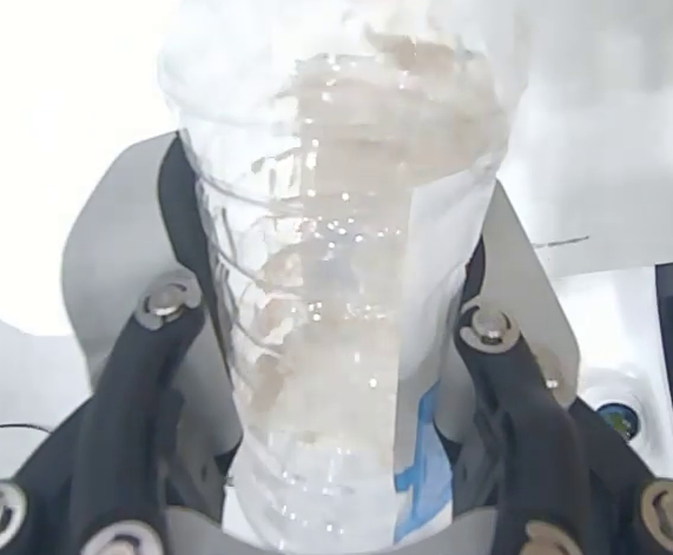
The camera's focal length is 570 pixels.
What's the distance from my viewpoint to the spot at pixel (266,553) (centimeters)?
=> 6.6
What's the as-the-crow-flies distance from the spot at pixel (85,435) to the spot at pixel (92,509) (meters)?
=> 0.011
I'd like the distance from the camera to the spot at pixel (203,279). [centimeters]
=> 9.9
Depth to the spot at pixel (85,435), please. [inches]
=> 3.0
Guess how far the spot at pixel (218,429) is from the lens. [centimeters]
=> 10.0
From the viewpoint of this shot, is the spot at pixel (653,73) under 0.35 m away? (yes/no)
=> yes
